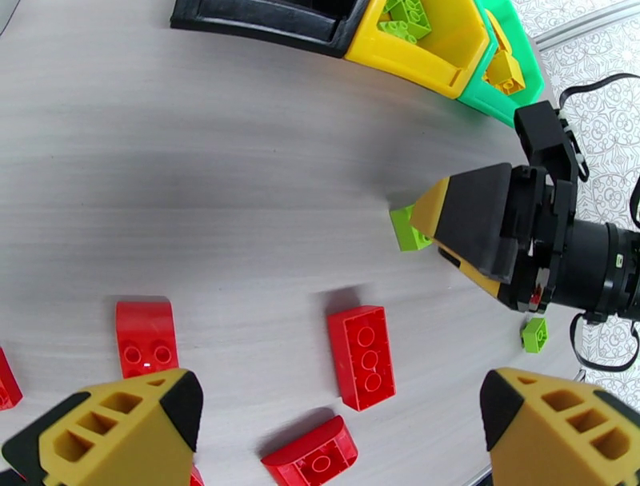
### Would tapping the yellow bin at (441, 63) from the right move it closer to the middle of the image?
Yes.

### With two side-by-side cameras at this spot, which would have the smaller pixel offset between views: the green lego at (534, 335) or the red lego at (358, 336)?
The green lego.

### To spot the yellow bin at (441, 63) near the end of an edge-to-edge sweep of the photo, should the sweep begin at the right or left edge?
Left.

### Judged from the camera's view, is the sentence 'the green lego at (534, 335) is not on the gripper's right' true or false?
False.

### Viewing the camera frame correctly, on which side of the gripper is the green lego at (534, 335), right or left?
Right.

